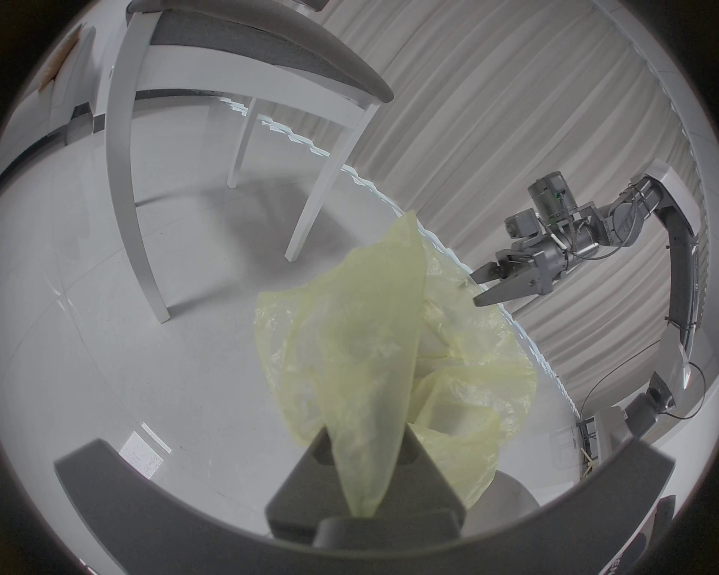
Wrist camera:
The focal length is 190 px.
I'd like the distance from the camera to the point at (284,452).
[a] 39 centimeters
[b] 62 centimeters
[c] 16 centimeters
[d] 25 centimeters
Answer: d
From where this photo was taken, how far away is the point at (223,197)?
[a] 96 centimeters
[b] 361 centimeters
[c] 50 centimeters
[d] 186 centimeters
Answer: c
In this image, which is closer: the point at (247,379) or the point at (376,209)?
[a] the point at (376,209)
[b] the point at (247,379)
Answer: b
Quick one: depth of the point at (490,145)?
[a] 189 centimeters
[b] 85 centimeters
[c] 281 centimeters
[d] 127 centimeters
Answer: b
